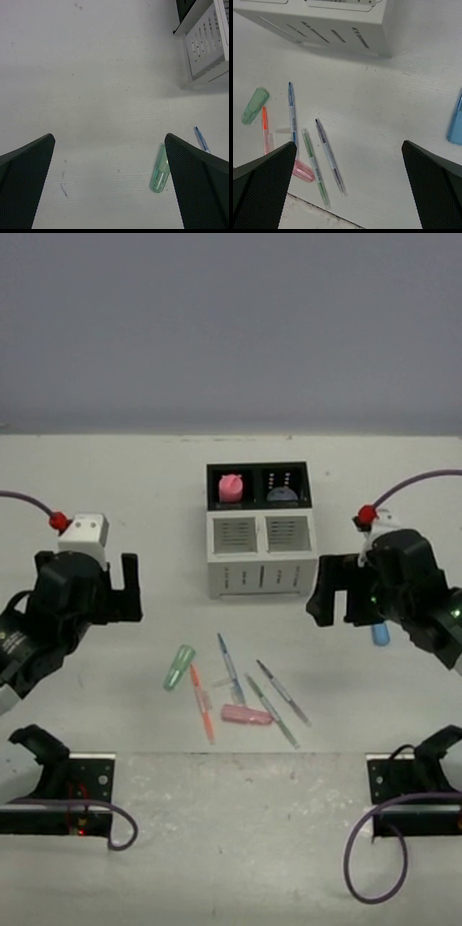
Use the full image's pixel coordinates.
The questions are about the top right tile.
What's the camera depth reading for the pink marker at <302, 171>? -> Approx. 34.7 cm
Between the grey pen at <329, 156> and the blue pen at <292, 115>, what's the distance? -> Approx. 10.3 cm
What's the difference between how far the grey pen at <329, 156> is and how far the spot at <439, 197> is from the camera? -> Approx. 24.5 cm
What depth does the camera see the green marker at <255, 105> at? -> Approx. 36.9 cm
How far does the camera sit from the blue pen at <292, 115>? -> Approx. 35.0 cm
